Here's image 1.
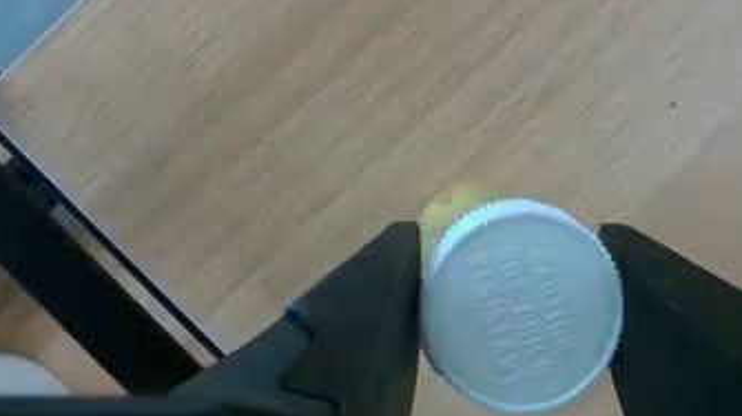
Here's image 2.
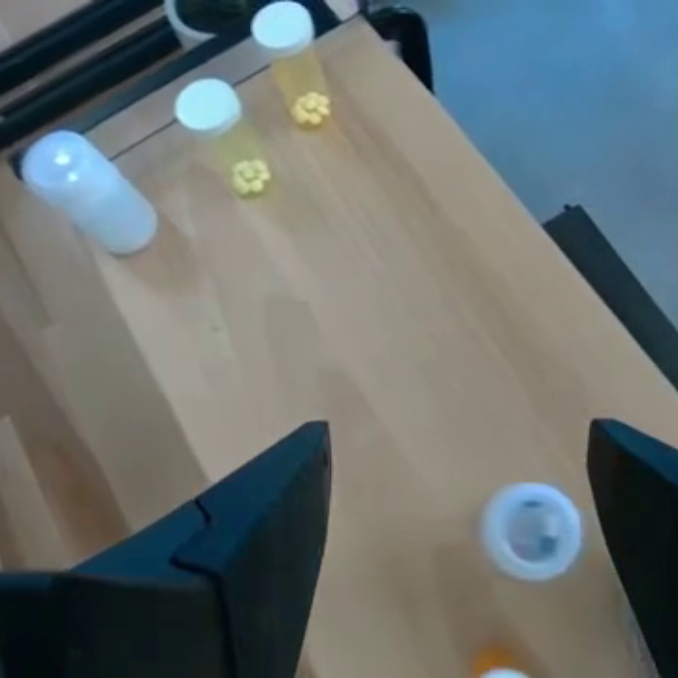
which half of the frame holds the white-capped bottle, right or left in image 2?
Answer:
right
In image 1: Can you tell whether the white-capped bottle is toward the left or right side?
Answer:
right
